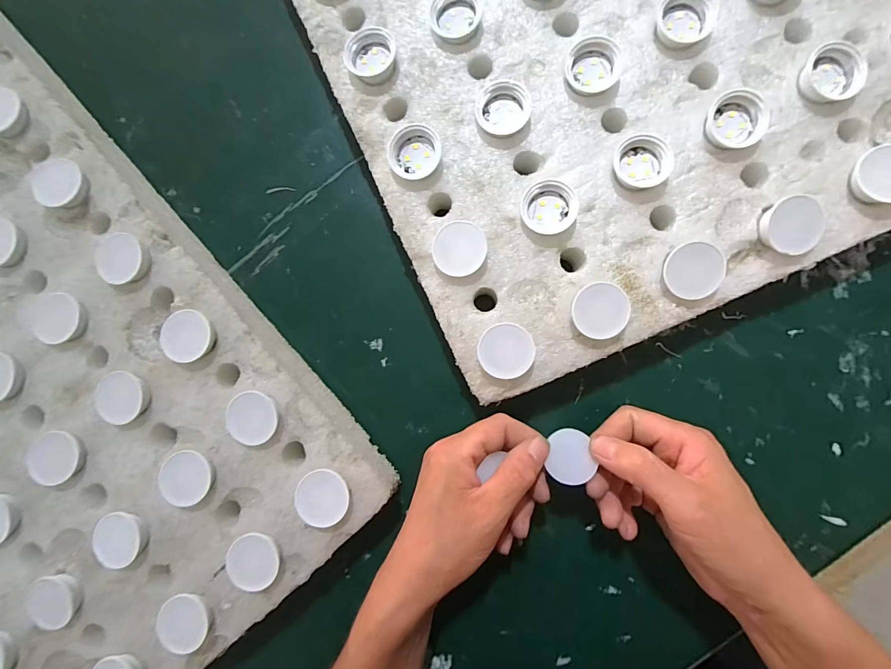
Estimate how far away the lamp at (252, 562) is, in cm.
25.1
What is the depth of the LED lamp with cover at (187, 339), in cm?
25.9
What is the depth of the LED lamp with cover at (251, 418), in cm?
25.4
